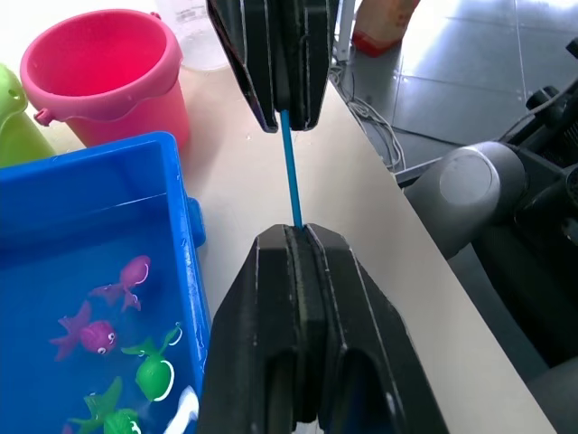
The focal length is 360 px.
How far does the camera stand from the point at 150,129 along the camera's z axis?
256 mm

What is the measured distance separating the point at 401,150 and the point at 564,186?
0.857m

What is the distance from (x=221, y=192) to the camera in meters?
0.290

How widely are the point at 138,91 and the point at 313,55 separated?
182 mm

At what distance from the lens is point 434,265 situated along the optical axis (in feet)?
0.852

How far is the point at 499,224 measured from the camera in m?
0.405

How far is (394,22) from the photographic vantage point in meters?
1.291

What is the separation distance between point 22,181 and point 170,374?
0.143 meters

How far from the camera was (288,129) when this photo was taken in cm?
10.1

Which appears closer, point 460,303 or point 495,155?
point 460,303

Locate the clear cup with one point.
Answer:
[194, 41]

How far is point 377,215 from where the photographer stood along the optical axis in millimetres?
281

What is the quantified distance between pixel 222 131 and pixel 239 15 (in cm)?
25.1

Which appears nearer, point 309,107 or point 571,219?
point 309,107

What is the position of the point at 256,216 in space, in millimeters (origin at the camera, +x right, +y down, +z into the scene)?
(-24, 0, 277)

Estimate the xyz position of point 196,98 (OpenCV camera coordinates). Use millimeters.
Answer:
(-91, -118, 353)

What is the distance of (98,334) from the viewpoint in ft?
0.660

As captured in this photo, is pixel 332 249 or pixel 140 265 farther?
pixel 140 265
